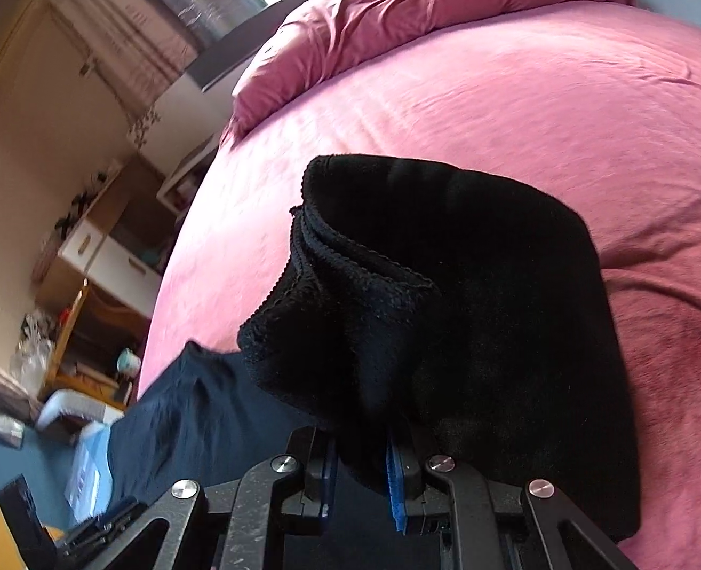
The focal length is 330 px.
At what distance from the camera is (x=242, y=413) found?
0.248 m

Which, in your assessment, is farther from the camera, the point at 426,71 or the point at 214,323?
the point at 426,71

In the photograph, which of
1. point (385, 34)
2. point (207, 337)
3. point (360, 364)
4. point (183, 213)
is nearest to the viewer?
point (360, 364)

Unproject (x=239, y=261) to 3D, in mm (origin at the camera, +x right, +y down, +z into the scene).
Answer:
(-143, -32, 408)

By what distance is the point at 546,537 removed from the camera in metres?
0.043

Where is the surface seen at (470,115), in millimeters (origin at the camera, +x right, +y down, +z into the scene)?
(143, -210, 345)

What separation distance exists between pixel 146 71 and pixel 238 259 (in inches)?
69.80

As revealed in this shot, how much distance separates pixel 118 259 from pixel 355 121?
146.1 cm

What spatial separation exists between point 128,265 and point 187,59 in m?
1.159

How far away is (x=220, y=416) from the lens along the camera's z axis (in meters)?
0.259

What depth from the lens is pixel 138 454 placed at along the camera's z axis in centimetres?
29.9

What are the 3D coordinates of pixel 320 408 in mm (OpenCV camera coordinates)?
(-9, 36, 92)

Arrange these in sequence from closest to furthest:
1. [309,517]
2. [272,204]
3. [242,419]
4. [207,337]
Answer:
[309,517] < [242,419] < [207,337] < [272,204]

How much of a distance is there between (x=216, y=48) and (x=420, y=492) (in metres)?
1.934

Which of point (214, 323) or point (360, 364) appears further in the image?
point (214, 323)

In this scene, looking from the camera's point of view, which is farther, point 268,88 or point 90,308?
point 90,308

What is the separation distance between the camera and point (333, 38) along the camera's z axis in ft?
2.664

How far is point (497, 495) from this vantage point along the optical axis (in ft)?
0.204

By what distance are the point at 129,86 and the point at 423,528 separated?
7.129 feet

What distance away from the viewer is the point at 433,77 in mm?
477

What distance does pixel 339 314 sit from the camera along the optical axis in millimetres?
91

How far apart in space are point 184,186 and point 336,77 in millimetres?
1207

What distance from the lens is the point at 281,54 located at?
848 mm
